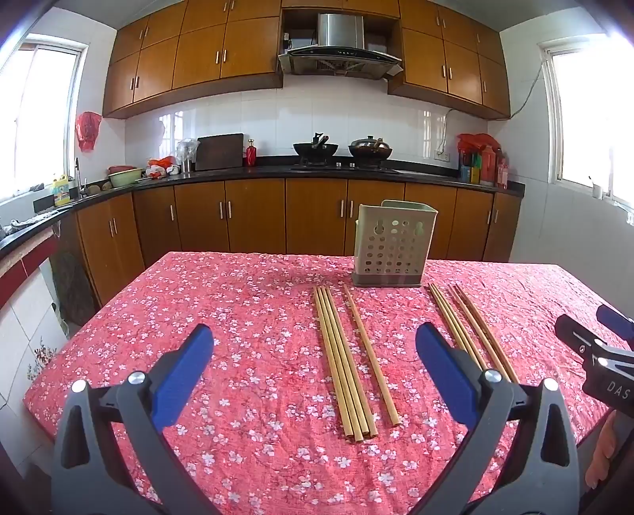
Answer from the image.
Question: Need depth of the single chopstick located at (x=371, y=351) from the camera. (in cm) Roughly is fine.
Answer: 27

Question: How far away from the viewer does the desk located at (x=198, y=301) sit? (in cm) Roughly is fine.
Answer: 35

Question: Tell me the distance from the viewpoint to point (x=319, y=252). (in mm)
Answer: 1585

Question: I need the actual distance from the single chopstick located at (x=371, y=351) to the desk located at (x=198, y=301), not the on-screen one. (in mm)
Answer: 269

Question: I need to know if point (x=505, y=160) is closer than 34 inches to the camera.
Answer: No

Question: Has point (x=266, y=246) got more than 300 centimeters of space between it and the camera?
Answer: No

